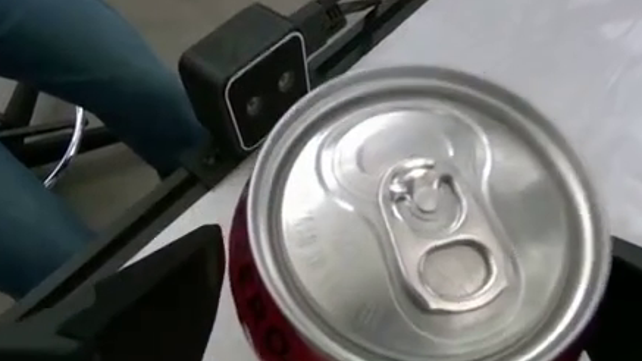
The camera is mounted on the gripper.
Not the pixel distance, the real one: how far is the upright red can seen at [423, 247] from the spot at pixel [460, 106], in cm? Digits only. 3.0
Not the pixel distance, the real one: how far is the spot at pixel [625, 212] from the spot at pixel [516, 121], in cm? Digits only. 15.6
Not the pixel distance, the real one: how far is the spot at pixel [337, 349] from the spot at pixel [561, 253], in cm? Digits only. 4.0
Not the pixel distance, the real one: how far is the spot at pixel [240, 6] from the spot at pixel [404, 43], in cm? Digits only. 127.4
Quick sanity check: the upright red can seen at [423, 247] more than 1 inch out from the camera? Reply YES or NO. YES
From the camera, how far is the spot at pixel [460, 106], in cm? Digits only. 9.0
